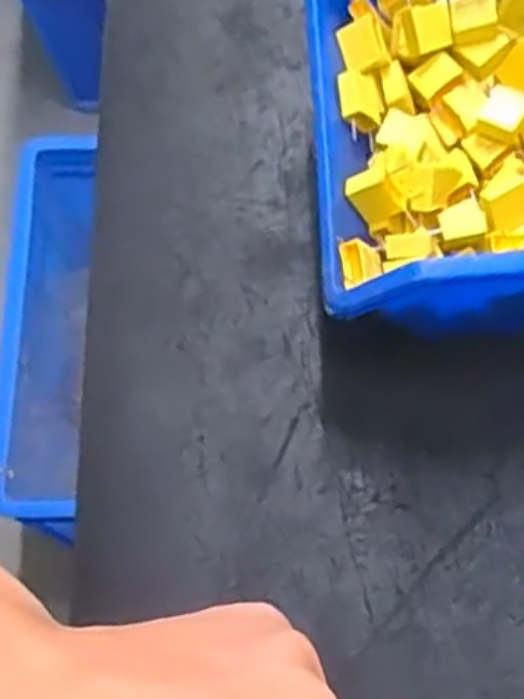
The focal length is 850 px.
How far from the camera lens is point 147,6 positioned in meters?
0.33

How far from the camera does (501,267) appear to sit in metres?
0.20

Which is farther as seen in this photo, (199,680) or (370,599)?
(370,599)

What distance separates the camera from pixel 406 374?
262mm

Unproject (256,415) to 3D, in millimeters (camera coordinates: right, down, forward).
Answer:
(-1, 21, 257)

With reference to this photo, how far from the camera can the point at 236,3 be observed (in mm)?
324

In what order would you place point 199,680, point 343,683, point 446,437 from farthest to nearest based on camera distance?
point 446,437
point 343,683
point 199,680

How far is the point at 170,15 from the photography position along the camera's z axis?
1.080 feet

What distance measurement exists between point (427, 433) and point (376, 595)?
5.2 centimetres

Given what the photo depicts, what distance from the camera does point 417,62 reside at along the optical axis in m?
0.27

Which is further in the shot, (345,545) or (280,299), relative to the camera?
(280,299)

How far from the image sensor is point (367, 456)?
25.1 centimetres

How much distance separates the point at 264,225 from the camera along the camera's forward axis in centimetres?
28.8

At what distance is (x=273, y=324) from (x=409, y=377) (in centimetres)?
4.5

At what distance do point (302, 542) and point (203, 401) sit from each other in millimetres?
53

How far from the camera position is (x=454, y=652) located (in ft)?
0.73

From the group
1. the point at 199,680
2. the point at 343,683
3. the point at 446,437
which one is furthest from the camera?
the point at 446,437

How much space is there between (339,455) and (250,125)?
4.62 inches

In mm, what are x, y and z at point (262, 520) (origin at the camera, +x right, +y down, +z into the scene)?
(0, 50, 242)

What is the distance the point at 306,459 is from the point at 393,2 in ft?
0.44

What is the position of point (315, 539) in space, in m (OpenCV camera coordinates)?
(0.015, 0.055, 0.240)

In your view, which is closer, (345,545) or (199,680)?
(199,680)

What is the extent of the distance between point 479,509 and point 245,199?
12.6 centimetres
